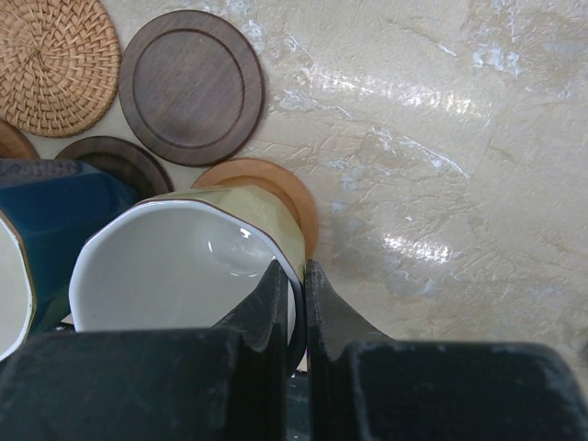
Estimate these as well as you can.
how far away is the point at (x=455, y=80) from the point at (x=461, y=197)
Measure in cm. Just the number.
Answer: 7.0
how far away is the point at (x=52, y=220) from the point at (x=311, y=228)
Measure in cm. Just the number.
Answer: 13.8
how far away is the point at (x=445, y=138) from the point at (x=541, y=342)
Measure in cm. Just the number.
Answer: 15.6
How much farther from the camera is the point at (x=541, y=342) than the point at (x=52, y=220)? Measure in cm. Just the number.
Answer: 10.0
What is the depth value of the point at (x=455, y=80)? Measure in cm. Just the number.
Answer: 21.1
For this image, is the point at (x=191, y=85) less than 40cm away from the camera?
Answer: yes
